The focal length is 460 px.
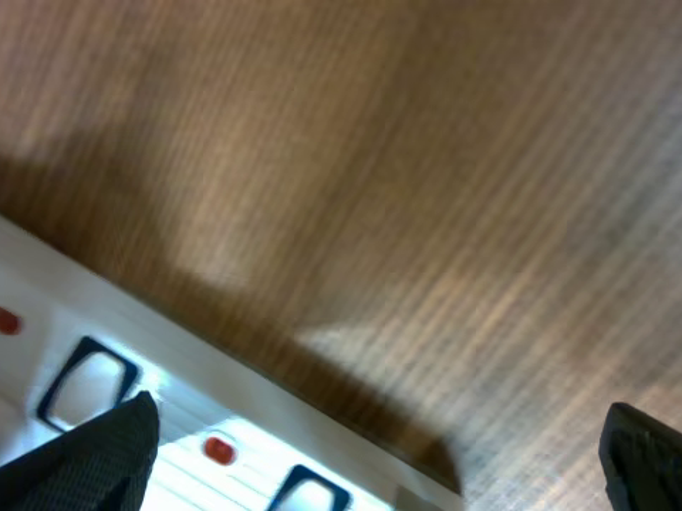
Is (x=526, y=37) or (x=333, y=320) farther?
(x=333, y=320)

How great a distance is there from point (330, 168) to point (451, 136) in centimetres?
2.8

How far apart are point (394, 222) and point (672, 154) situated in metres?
0.060

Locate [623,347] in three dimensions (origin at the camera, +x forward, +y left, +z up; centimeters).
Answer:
(10.1, -6.5, -2.1)

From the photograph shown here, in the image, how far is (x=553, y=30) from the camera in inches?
3.51

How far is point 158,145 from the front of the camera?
11.2 centimetres

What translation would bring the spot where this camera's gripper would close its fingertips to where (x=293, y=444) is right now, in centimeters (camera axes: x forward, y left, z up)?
(0.9, 1.8, -0.8)

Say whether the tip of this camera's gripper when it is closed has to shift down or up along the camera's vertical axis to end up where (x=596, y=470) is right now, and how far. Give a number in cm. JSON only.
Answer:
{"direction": "down", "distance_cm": 1.9}

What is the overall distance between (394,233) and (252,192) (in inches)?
1.36

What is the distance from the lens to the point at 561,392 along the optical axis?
10.6 cm

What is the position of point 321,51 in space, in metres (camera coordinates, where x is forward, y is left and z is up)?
(0.099, 0.004, 0.044)

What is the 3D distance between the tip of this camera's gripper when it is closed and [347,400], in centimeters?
2.4

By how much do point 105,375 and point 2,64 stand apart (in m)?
0.077

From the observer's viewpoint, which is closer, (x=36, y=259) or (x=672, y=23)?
(x=672, y=23)

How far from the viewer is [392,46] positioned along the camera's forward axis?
96 millimetres

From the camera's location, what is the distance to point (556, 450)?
0.110m

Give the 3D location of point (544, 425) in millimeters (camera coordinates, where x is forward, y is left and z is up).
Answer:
(109, -50, -42)

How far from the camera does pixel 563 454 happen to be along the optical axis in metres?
0.109

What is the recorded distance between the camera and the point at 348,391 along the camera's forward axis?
0.116 metres

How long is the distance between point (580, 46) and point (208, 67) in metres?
0.079

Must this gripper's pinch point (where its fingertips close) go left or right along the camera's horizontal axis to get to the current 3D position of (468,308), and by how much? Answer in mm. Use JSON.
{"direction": "right", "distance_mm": 22}

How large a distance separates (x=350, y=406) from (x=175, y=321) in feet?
0.162

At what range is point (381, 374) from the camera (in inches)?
4.47

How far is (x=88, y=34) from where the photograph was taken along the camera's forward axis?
10.9 centimetres
